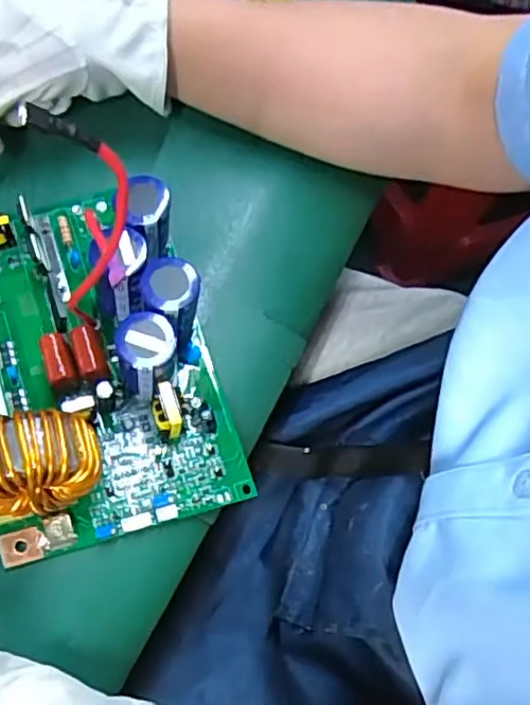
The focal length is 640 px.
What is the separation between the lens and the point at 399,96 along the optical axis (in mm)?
391

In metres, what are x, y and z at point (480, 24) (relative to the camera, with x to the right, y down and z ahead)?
(0.112, -0.175, 0.402)

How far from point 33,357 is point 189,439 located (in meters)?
0.098

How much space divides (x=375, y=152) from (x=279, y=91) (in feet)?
0.226

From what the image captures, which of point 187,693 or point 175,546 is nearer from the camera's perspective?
point 175,546

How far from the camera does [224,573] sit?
51.1cm

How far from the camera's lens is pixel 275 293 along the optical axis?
39.1 cm

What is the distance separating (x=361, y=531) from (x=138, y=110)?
291 millimetres

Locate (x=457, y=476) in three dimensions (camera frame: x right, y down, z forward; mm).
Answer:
(91, 63, 327)

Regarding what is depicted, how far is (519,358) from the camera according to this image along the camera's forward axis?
0.348 m

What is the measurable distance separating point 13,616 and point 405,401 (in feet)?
1.045

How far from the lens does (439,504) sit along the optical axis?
32.5 cm

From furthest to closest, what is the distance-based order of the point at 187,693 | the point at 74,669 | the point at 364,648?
the point at 187,693
the point at 364,648
the point at 74,669

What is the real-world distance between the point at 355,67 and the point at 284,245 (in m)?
0.100

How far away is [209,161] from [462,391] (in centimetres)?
20.0

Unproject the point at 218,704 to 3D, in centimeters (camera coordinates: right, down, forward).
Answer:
(-3.3, 25.5, 43.4)

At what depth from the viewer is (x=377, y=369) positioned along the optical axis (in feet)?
1.673

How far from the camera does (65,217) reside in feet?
1.196

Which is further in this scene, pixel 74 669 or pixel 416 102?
pixel 416 102

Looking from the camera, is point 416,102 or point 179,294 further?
point 416,102

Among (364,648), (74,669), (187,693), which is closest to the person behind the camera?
(74,669)

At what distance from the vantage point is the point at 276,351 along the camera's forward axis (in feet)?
1.248

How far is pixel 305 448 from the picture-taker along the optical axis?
0.495 meters
